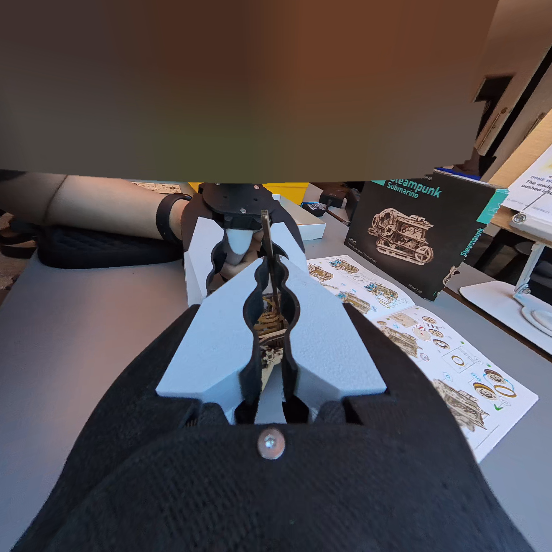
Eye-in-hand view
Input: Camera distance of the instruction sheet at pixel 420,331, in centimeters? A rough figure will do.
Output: I'd say 30 cm.
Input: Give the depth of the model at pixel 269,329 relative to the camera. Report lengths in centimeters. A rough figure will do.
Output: Depth: 19 cm.
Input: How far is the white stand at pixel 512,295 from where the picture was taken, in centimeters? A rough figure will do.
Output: The depth is 43 cm.
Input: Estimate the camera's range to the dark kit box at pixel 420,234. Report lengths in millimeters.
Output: 363 mm or so.
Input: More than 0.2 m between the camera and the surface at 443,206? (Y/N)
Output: Y
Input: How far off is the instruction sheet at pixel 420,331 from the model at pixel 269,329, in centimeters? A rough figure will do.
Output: Looks like 22 cm.
